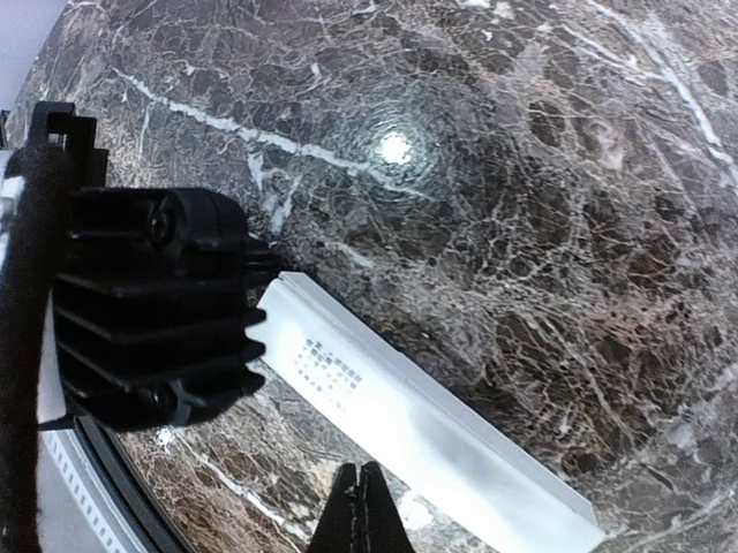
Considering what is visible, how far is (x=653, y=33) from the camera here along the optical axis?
0.11 meters

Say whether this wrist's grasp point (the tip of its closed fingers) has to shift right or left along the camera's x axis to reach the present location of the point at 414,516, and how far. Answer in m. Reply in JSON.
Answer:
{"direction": "right", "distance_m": 0.023}

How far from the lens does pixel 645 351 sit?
0.12m

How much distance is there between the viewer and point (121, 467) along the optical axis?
22.1 cm

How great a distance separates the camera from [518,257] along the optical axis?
0.14 m

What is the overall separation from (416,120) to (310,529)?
192mm

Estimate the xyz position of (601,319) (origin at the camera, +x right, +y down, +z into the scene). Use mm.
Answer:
(87, 15, 123)

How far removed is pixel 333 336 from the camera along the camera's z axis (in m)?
0.13

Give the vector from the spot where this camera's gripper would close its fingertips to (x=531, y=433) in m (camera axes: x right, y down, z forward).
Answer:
(0.064, 0.007, 0.037)

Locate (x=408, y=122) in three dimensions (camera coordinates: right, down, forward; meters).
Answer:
(0.021, -0.063, 0.153)

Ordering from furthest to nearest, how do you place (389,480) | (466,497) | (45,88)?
(45,88)
(389,480)
(466,497)

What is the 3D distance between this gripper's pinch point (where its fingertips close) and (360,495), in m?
0.02

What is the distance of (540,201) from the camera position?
133mm

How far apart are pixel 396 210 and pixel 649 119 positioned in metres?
0.11

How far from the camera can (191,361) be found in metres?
0.04

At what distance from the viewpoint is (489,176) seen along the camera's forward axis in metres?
0.14

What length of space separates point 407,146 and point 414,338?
0.08 m

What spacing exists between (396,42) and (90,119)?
5.10 inches

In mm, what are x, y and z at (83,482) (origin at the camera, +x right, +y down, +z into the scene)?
(-224, 167, 238)

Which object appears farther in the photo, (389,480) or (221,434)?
(221,434)

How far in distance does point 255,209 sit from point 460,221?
9.4 centimetres

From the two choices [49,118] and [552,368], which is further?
[552,368]

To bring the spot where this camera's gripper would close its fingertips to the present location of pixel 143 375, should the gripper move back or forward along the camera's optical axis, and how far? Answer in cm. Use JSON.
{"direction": "back", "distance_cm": 5.7}

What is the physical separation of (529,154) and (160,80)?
22.7cm

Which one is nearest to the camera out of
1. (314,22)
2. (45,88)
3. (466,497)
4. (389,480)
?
(466,497)

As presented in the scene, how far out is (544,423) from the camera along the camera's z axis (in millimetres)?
129

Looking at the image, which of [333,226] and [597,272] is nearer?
[597,272]
